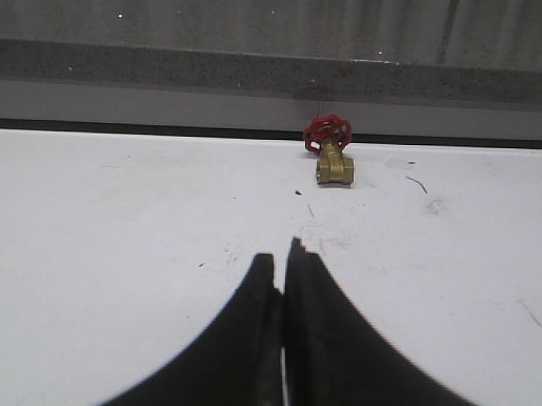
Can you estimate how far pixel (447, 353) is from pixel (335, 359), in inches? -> 11.0
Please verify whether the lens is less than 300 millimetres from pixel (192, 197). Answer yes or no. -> No
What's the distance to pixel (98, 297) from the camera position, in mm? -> 350
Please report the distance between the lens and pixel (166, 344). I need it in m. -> 0.319
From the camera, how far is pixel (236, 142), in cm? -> 55.9
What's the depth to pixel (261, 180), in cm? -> 49.6
